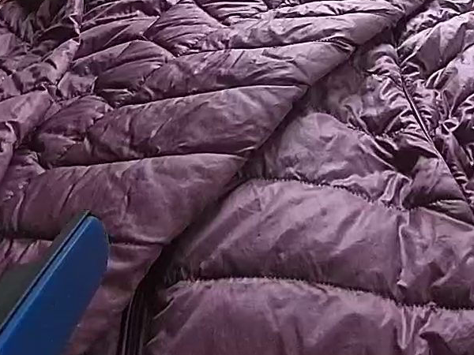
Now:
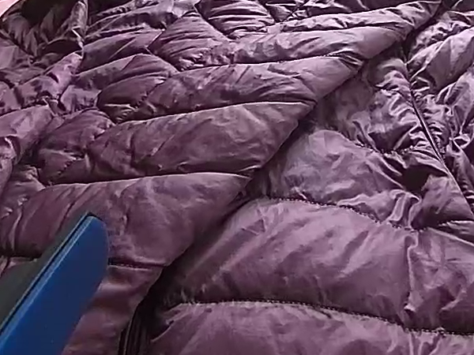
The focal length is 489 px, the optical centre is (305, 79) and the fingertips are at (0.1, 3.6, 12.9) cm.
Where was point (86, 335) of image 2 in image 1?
[90, 312]
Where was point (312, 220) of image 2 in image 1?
[307, 199]
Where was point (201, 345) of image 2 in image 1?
[202, 320]
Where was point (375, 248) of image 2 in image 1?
[368, 225]
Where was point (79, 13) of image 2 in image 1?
[75, 0]
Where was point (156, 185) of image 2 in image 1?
[156, 166]
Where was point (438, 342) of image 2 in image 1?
[430, 316]
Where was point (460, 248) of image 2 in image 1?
[450, 226]
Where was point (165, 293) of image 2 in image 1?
[166, 271]
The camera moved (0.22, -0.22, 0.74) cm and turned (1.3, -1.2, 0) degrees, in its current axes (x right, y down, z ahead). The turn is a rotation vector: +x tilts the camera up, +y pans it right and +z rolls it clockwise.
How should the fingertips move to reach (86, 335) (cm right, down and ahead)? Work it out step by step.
Same point in image 1: (90, 312)
Lens distortion: too large to triangulate
Depth by eye ≈ 14.2 cm
Right of the camera ≈ -7.7 cm
Down from the camera ≈ 9.0 cm
Offset = (right, down, depth) - fingertips = (-7.7, 9.0, 14.2) - (0.1, 3.6, 12.9) = (-7.8, 5.4, 1.3) cm
Would the fingertips close on that exact spot? no
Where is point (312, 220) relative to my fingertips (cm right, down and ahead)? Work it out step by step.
Same point in image 1: (307, 199)
Lens distortion: small
Corrected for the turn = (307, 199) rotated by (-1.3, 1.2, 0) degrees = (317, 211)
Parallax in y = 211 - 220 = -9 px, too small to triangulate
Depth by eye ≈ 19.7 cm
Right of the camera ≈ 0.3 cm
Down from the camera ≈ 5.9 cm
Offset = (right, down, depth) - fingertips = (0.3, 5.9, 19.7) - (0.1, 3.6, 12.9) = (0.2, 2.3, 6.8) cm
Would the fingertips close on that exact spot? no
